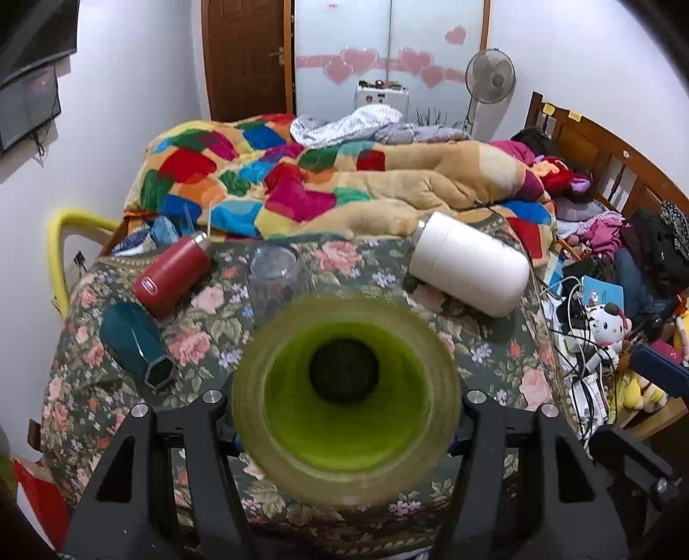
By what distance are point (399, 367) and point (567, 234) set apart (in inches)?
43.88

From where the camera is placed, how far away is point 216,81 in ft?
6.087

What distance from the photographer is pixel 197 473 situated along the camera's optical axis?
43mm

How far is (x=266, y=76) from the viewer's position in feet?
6.283

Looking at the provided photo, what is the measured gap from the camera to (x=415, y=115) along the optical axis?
1792 mm

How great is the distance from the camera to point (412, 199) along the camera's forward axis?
612 mm

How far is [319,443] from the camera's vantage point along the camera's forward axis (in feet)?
0.209

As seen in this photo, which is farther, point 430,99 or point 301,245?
point 430,99

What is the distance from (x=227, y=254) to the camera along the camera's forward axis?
1.178 feet

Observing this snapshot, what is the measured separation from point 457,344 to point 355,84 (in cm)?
205.3

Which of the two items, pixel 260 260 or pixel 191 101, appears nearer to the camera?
pixel 260 260

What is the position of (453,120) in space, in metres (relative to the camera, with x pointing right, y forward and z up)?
(0.904, 1.804, 1.313)

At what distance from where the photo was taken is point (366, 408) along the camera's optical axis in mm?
70

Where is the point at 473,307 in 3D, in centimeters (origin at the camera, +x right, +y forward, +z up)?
(15.1, 28.4, -3.5)

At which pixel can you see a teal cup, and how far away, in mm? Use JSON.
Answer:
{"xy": [136, 345], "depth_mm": 199}

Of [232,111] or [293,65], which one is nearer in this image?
[293,65]

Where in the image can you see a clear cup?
[274, 276]

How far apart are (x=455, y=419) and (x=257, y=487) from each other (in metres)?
0.213

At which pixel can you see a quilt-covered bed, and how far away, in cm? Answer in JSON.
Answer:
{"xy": [345, 185], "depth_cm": 64.5}

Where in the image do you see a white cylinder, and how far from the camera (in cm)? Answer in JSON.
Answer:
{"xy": [470, 276], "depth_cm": 25.9}

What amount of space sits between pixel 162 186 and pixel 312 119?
642mm

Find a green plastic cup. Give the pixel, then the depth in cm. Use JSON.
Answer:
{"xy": [345, 401], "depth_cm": 7.1}

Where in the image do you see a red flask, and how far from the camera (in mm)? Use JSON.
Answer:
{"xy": [172, 276], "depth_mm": 276}
